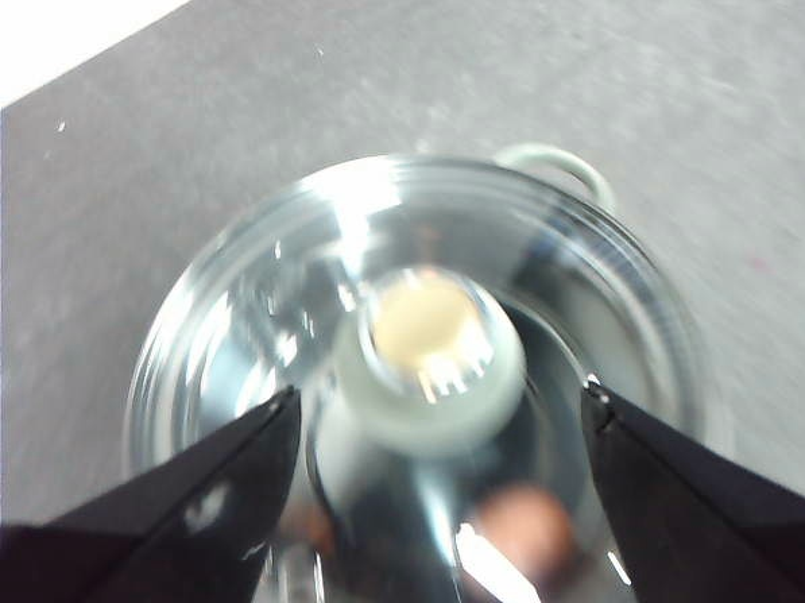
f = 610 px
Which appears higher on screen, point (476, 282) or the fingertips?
Point (476, 282) is higher in the 2D image.
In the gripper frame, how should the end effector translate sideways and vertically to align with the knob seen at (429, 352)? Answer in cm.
To center the knob seen at (429, 352) on the tool axis, the gripper moves 0.4 centimeters to the left and 2.4 centimeters down.
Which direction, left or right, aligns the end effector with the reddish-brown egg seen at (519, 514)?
The answer is right.
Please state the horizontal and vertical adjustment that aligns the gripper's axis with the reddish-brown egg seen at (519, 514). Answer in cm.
The gripper should go 3.9 centimeters to the right and 14.3 centimeters down.
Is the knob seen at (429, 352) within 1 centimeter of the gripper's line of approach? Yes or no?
no
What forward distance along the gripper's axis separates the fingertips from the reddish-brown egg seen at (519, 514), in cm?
Around 12.9 centimeters to go.
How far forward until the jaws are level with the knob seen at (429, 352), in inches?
Close to 2.7 inches.
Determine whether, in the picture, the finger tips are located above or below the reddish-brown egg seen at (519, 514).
In the picture, the finger tips are above the reddish-brown egg seen at (519, 514).
